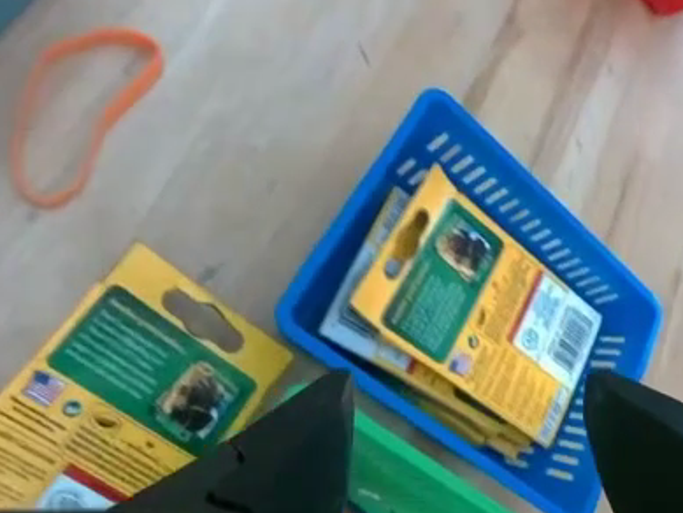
Sorting the image centre and the yellow packet at x=459, y=297 by x descending, which comes first, the object or the centre? The object
Assuming grippers parked at each side edge of the image and the closer one picks things up, will the right gripper pick up the yellow packet at x=459, y=297? Yes
